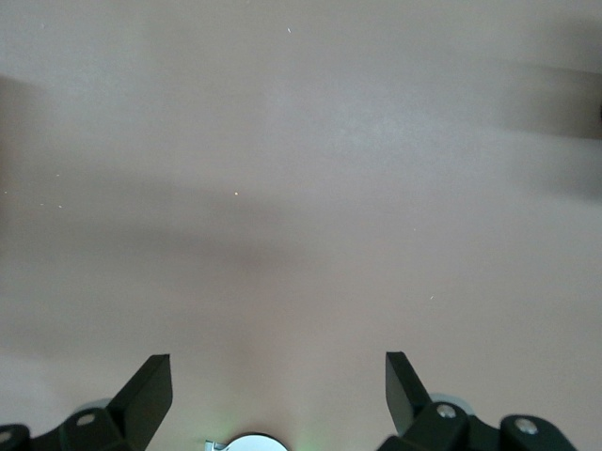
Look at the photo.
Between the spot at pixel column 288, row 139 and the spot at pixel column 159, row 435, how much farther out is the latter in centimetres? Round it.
Along the optical axis, the spot at pixel column 159, row 435 lies beyond the spot at pixel column 288, row 139 by 13 cm.

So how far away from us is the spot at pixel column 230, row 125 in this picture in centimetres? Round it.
In this image, the depth of the spot at pixel column 230, row 125 is roughly 60 cm.

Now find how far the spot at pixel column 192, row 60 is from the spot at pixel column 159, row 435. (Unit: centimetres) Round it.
The estimated distance from the spot at pixel column 192, row 60 to the spot at pixel column 159, row 435 is 72 cm.

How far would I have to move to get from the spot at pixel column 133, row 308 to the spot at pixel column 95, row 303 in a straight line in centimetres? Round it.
Measured in 3D, the distance from the spot at pixel column 133, row 308 to the spot at pixel column 95, row 303 is 7 cm.

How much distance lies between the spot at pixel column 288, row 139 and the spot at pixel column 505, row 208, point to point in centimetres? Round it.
The distance separating the spot at pixel column 288, row 139 and the spot at pixel column 505, row 208 is roughly 38 cm.

